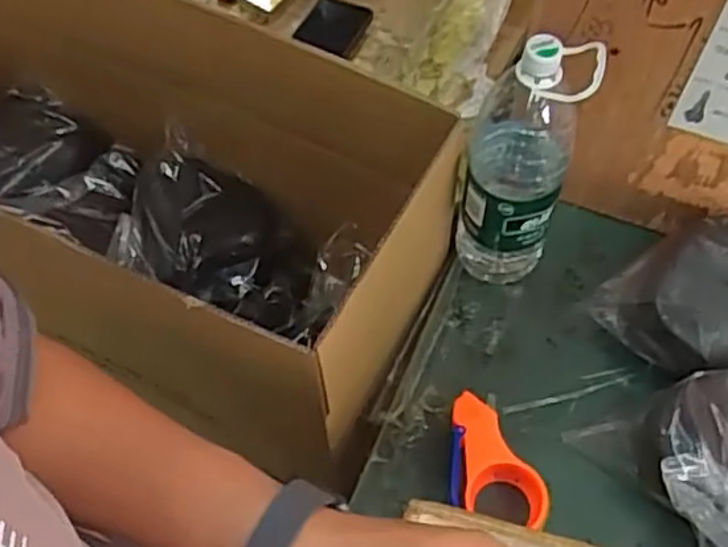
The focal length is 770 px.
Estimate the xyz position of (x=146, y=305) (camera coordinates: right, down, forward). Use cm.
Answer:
(-20.3, 3.0, 72.0)

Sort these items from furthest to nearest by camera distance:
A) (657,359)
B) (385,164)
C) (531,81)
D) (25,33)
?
(25,33) → (385,164) → (657,359) → (531,81)

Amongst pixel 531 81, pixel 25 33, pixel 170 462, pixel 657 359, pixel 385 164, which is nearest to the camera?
pixel 170 462

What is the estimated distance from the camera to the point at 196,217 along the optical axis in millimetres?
1035

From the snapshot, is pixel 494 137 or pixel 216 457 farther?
pixel 494 137

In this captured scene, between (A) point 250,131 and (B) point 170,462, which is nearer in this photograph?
(B) point 170,462

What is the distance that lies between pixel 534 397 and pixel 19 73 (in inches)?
33.41

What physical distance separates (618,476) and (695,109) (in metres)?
0.383

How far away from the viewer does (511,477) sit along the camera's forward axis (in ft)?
2.536

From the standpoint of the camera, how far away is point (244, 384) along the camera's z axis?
0.773 m

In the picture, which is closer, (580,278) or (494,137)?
(494,137)

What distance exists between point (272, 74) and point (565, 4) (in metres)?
0.322

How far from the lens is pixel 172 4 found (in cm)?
90.0

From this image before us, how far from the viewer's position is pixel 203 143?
1048 mm

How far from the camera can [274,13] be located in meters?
1.052

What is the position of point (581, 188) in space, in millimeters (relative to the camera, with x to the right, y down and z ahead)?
(262, -100, 949)

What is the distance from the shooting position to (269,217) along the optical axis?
105.9cm

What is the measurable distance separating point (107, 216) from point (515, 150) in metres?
0.537

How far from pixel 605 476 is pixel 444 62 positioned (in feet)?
1.691

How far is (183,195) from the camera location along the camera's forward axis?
1051 millimetres

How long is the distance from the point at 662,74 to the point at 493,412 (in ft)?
1.213

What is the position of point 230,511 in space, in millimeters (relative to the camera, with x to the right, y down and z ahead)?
(-67, 120, 379)

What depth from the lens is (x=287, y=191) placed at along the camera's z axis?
1.032m
